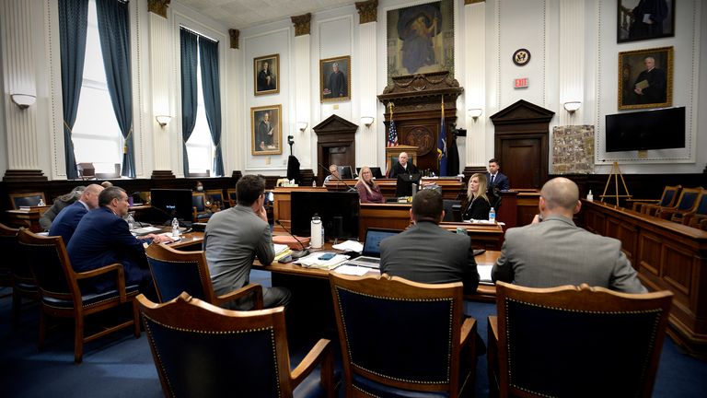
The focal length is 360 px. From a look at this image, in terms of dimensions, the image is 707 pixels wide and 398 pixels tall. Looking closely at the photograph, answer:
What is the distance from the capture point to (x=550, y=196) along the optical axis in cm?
187

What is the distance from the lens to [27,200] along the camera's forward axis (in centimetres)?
614

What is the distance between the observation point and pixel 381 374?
61.4 inches

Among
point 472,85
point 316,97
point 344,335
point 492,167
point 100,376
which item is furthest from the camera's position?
point 316,97

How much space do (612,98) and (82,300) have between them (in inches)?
383

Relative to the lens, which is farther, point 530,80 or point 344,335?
point 530,80

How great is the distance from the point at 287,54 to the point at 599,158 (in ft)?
28.5

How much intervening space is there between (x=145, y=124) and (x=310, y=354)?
8.96 metres

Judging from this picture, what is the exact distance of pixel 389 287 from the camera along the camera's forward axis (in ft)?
4.66

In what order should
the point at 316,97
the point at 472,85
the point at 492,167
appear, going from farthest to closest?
1. the point at 316,97
2. the point at 472,85
3. the point at 492,167

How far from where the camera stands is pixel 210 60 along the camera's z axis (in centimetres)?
1074

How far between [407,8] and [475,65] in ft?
7.82

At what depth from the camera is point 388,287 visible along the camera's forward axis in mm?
1422

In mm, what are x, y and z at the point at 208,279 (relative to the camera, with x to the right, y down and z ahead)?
(-894, 497, 2232)

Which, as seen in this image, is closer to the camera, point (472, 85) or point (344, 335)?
point (344, 335)

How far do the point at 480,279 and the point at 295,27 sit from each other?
10.4 metres

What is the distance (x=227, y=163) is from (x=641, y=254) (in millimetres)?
10364

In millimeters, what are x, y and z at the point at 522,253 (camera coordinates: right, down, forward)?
(815, 264, 1747)

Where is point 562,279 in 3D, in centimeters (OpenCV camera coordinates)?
(94, 36, 162)

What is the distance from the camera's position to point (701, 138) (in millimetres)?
7359

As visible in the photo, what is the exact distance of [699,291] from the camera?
287cm

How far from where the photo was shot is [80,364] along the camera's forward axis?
286 cm

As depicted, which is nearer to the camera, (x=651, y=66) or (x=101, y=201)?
(x=101, y=201)
